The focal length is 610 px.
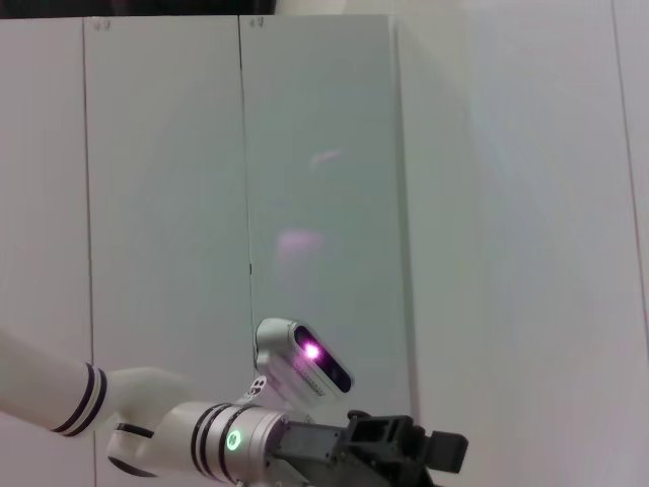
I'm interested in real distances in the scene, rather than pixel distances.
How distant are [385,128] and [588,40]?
2.504 ft

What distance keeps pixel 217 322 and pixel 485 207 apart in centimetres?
71.8

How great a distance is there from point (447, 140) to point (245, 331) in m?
0.646

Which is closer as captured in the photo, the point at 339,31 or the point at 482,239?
the point at 482,239

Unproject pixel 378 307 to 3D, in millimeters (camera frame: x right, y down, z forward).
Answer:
(112, 147, 1449)

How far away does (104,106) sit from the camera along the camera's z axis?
1.454 metres

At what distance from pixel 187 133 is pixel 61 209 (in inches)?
13.34

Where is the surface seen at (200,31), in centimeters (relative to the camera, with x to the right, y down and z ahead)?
(-31.3, -51.1, 147.6)

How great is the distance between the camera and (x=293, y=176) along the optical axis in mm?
1467

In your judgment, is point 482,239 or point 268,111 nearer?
point 482,239

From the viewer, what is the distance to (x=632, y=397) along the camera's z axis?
0.685 m

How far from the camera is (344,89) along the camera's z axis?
148.2cm

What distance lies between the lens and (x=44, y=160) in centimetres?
143.8

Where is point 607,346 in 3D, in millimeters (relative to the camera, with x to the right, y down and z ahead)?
(322, 117, 721)

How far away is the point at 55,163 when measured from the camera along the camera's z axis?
1440 millimetres

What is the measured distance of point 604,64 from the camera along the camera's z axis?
70.8 cm

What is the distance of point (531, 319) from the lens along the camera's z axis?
881 mm

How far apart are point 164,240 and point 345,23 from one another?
2.223 feet

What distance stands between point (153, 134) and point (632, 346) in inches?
45.00

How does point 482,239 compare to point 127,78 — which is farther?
point 127,78

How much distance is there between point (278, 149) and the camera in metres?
1.470
